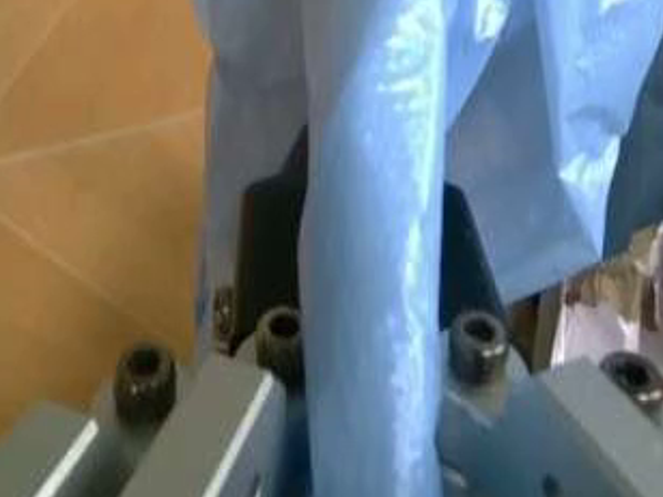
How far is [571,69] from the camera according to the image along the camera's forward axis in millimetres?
130

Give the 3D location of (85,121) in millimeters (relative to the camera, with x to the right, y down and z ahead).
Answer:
(-191, -74, 529)

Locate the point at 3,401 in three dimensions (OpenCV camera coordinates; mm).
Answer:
(-213, 74, 449)

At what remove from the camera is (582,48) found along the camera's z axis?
130 mm

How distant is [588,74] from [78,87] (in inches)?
18.90

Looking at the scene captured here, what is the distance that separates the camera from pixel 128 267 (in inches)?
19.50

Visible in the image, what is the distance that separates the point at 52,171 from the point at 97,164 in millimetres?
33

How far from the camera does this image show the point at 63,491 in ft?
0.261

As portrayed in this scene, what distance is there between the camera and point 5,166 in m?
0.505

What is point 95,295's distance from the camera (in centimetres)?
48.5

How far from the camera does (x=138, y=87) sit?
54.8 cm

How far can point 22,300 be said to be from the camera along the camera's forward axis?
47.4 cm

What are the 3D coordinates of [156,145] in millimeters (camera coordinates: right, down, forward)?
(-136, -60, 534)

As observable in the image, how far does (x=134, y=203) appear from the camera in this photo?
514 mm
